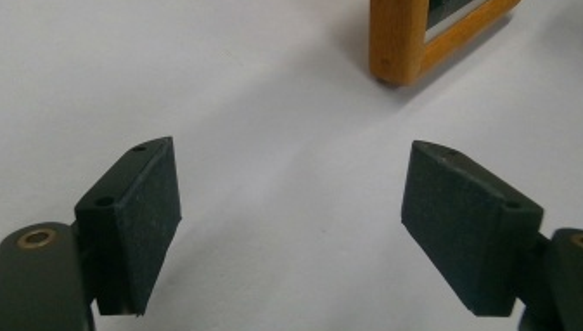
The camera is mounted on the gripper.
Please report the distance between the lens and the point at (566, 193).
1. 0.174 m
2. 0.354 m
1
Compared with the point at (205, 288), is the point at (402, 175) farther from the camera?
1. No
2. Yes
2
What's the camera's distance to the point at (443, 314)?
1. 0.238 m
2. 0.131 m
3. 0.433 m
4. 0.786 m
2
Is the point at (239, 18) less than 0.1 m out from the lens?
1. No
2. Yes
1
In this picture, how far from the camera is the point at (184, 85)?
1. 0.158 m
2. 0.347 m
1
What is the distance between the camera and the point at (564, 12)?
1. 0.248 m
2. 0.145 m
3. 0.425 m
1
